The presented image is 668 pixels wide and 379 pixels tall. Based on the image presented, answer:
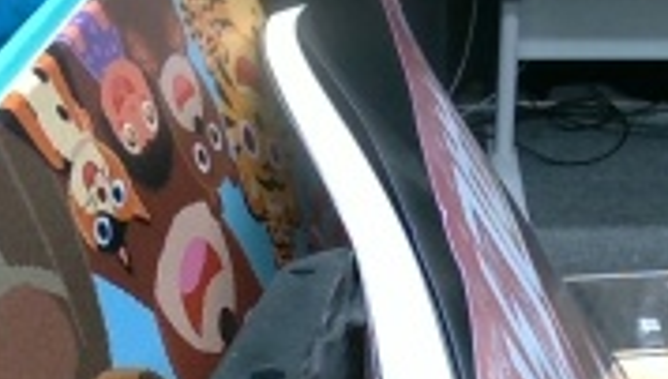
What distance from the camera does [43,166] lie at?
11.1cm

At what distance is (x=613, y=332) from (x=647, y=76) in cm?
195.6

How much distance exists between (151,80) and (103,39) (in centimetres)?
1.3

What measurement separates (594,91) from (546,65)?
0.149 meters

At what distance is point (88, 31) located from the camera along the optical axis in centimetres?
13.1

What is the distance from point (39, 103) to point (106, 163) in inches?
0.57

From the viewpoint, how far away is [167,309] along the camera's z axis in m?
0.130

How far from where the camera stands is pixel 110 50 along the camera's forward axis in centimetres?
13.6

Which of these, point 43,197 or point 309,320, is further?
point 43,197

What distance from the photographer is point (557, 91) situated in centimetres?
212.9

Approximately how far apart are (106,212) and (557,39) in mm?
1735

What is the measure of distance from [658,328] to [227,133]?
0.184m

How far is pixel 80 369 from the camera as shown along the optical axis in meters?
0.105

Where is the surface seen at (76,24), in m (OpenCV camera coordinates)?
(-0.037, -0.024, 0.130)

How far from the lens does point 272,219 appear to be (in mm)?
184

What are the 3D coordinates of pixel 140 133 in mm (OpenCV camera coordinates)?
(-30, -9, 138)

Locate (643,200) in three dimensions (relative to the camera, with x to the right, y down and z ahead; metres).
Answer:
(0.674, 0.022, 1.703)

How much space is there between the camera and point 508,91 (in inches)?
68.52

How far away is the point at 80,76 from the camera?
0.125m
